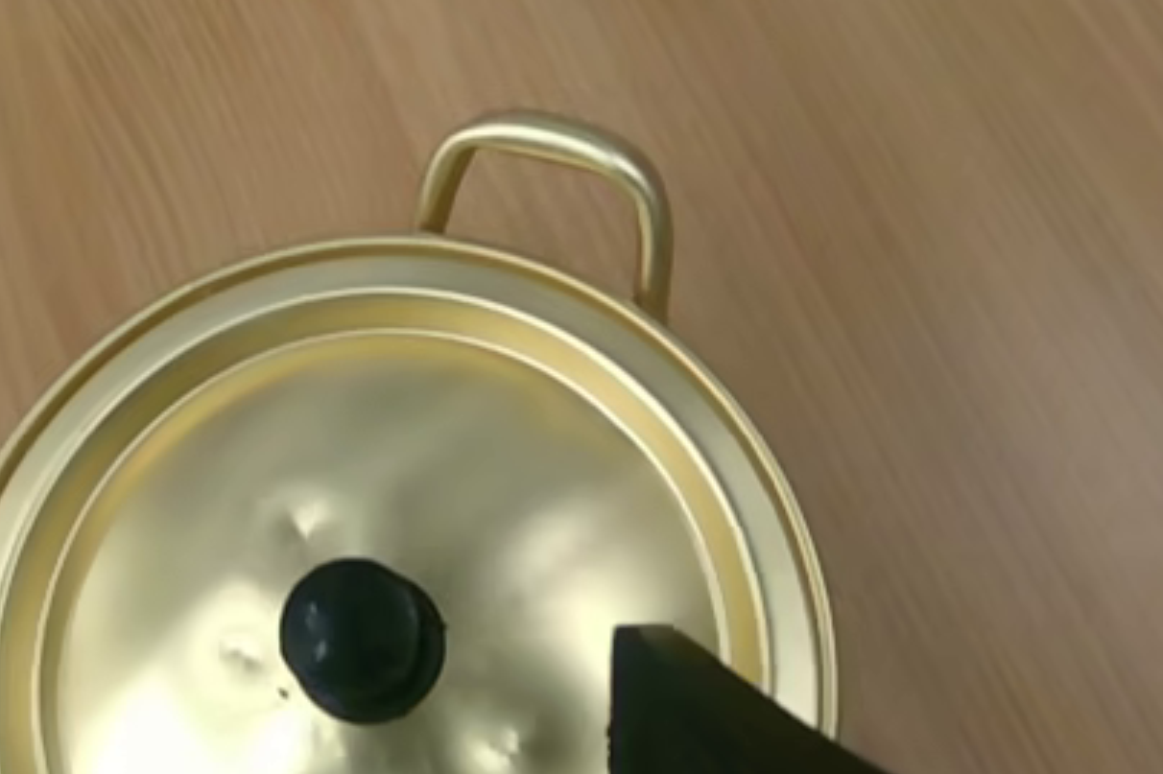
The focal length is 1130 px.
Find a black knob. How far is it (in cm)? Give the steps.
Pixel: (361, 643)
Edge pixels: (300, 579), (422, 701)
Size in the image = √((422 − 300)² + (701 − 579)²) = 173 px
True size ≈ 3.0 cm
Distance = focal length × true size / size in the image = 1130 × 3.0 / 173 = 19.6 cm
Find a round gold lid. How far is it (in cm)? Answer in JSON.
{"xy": [470, 490], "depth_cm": 22.3}
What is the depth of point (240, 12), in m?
0.36
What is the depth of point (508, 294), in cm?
23.5
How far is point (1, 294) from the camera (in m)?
0.33
